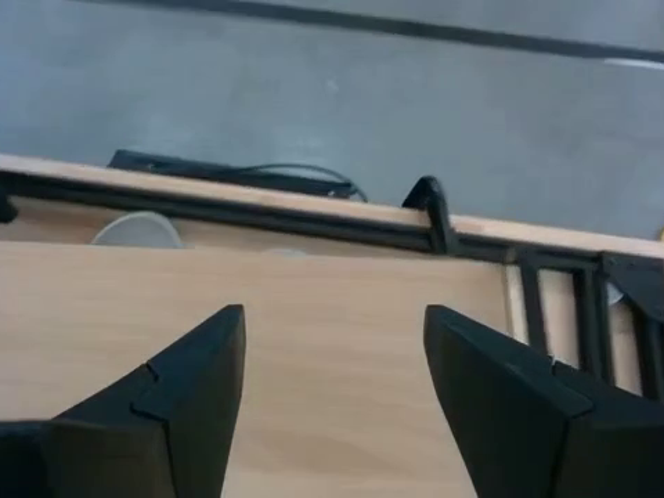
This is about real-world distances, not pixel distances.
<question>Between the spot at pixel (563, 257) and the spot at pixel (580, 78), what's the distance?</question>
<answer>Around 5 ft</answer>
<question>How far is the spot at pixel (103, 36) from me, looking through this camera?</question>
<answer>Around 5 ft</answer>
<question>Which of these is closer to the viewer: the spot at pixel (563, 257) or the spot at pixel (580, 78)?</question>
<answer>The spot at pixel (563, 257)</answer>
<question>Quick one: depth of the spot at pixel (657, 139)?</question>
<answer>Around 5 ft</answer>
